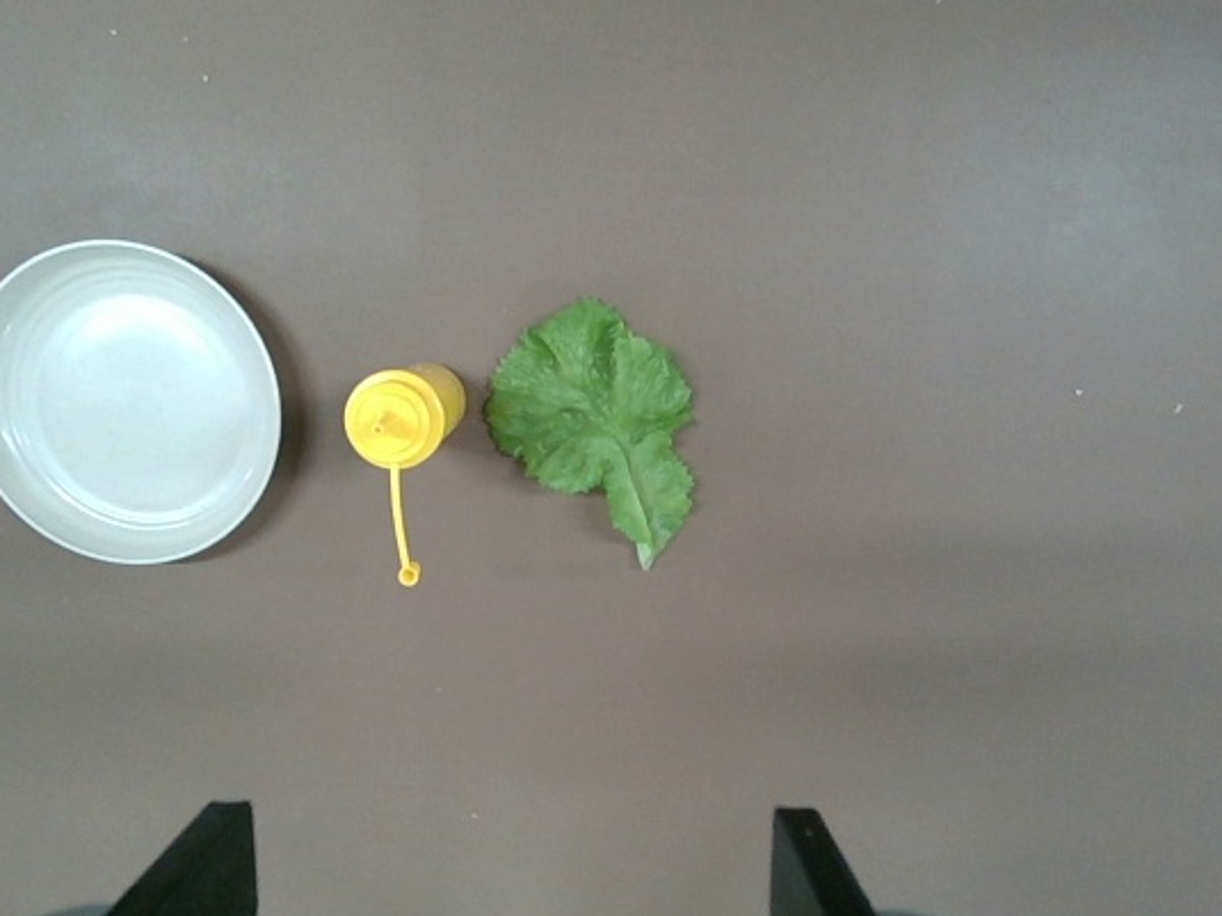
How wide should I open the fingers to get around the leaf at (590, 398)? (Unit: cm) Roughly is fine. Approximately 14cm.
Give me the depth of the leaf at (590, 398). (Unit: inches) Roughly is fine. About 22in from the camera.
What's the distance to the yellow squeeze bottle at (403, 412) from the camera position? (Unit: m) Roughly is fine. Roughly 0.41m from the viewpoint.
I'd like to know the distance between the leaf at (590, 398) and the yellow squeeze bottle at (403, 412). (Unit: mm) 163mm or so.
